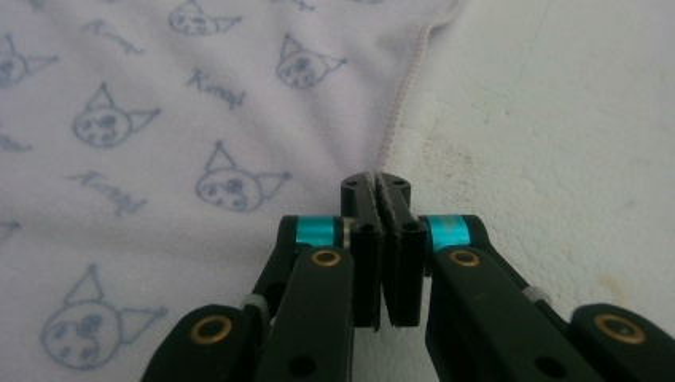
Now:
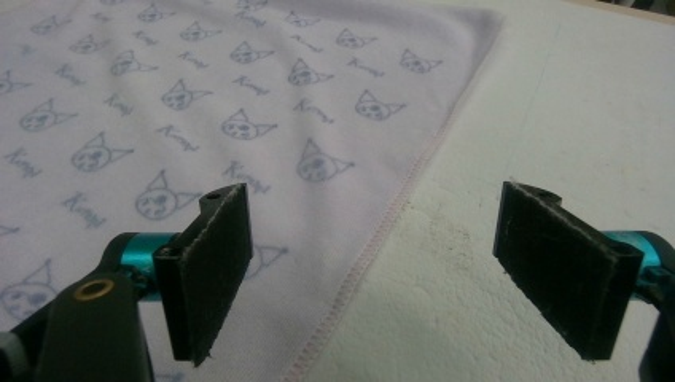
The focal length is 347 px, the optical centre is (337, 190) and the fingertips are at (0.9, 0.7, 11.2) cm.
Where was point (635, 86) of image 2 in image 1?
out of view
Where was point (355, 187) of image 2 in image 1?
[352, 86]
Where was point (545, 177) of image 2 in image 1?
[567, 86]
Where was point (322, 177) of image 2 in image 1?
[310, 81]
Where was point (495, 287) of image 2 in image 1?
[502, 221]
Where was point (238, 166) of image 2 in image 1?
[202, 75]
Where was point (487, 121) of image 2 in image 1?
[501, 15]
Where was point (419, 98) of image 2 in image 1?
out of view
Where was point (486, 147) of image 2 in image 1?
[497, 48]
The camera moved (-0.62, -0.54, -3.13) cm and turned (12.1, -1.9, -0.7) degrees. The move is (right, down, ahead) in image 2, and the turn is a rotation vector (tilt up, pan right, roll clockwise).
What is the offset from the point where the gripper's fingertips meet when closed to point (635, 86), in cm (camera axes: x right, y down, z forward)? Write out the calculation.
In image 1: out of view, so can't triangulate
Depth by eye ≈ 23.0 cm
Right of the camera ≈ 20.0 cm
Down from the camera ≈ -7.0 cm
From the fingertips = (right, down, depth) − fingertips = (20.0, -7.0, 23.0) − (0.9, 0.7, 11.2) = (19.1, -7.7, 11.8) cm
If I closed now, would that point be between the fingertips? no
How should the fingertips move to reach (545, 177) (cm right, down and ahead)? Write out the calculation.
In image 1: (567, 86)
Lens distortion: small
With the camera's turn undone = (567, 86) rotated by (-12.1, 1.9, 0.7) degrees = (575, 164)
Parallax in x = 575 − 545 = 30 px
Pixels from centre = 575 − 337 = 238 px
Depth = (focal length × move right − pixels from centre × move ahead) / parallax = (347 × (-0.62) − 238 × (-3.13)) / 30 = (-215.14 − (-744.94)) / 30 = 529.8 / 30 = 17.7 cm
Right of the camera = (x − centre x) × depth / focal length = (545 − 337) × 17.7 / 347 = 10.6 cm
Down from the camera = (y − centre y) × depth / focal length = (177 − 190) × 17.7 / 347 = -0.7 cm
From the fingertips = (right, down, depth) − fingertips = (10.6, -0.7, 17.7) − (0.9, 0.7, 11.2) = (9.7, -1.4, 6.5) cm
If I closed now, would that point be between the fingertips? no
